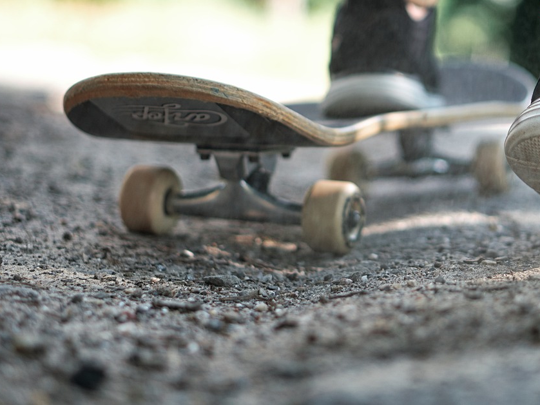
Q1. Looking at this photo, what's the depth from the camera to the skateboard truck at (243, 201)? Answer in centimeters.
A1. 87.5 cm or so.

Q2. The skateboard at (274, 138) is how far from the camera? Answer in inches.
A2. Estimated at 32.3 in.

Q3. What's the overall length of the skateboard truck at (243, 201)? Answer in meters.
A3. About 0.212 m.

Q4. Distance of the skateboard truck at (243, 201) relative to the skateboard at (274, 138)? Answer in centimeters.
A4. The distance is about 8.5 cm.

